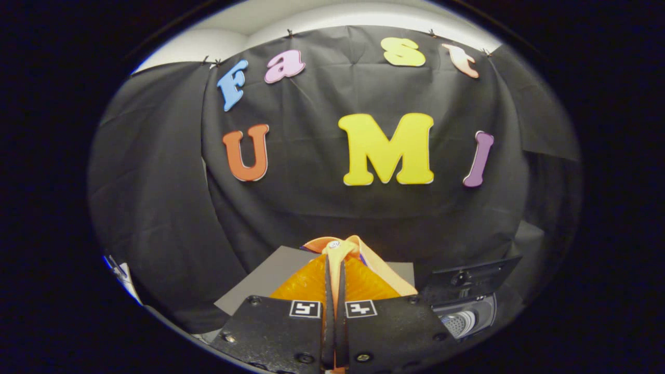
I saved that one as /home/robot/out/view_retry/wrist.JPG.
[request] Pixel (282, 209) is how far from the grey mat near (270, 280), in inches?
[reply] 20.9 inches
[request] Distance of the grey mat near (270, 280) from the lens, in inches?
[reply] 12.2 inches
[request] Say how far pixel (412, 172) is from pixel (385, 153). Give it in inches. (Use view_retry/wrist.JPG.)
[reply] 5.4 inches
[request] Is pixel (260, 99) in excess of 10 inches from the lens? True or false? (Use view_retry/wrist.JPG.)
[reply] True
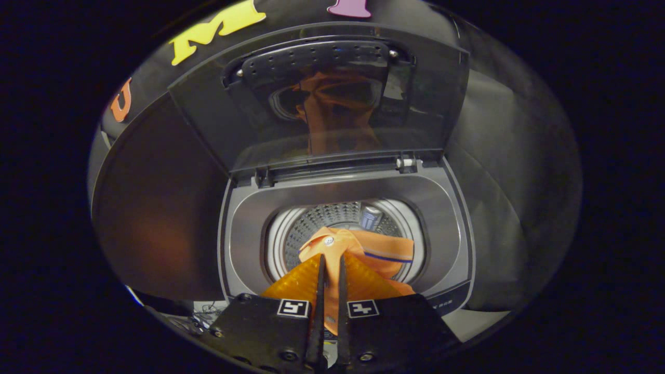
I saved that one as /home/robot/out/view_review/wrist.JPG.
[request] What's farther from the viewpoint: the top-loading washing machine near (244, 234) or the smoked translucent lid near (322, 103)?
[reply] The top-loading washing machine
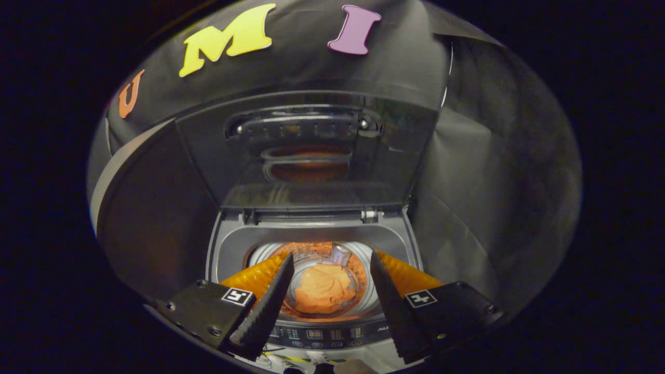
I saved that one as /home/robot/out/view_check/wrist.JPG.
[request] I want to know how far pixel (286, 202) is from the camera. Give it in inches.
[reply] 10.9 inches
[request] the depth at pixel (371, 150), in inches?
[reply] 8.6 inches
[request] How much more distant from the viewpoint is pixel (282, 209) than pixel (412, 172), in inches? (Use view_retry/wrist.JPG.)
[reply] 7.9 inches
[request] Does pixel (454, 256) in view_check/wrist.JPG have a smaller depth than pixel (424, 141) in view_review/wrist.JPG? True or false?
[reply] False
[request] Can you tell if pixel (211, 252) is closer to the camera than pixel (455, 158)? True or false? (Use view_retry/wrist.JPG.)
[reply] False
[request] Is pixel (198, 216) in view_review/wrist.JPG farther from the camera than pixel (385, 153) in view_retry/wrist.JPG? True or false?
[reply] False
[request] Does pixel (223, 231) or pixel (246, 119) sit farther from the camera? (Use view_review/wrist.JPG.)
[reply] Pixel (223, 231)
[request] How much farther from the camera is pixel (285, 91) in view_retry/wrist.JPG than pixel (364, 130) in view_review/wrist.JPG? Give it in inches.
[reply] 15.6 inches
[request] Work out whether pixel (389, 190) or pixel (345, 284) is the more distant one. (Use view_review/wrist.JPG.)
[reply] Pixel (389, 190)
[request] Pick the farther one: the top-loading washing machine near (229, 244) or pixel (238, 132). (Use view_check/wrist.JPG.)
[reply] The top-loading washing machine near (229, 244)
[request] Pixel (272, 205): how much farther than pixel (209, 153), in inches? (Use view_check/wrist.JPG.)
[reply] 3.8 inches
